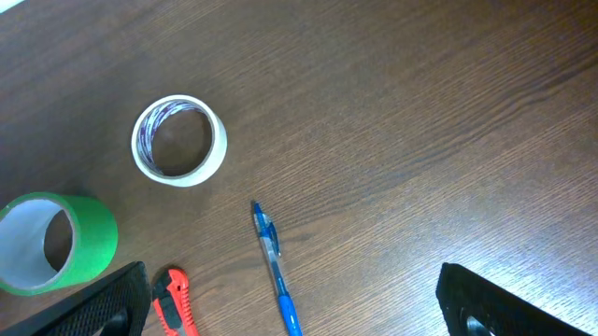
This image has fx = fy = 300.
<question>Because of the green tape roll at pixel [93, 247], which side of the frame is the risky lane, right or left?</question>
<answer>left</answer>
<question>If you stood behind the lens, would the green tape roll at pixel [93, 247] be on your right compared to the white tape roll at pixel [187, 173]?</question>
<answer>no</answer>
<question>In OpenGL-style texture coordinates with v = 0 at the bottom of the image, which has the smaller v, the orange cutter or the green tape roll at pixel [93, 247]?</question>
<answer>the orange cutter</answer>
